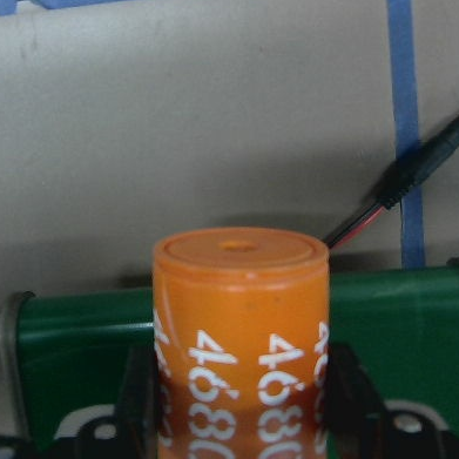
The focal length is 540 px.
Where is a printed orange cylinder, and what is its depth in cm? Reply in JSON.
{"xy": [241, 294], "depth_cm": 12.5}
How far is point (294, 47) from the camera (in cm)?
23.2
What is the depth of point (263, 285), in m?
0.125
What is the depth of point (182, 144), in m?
0.241
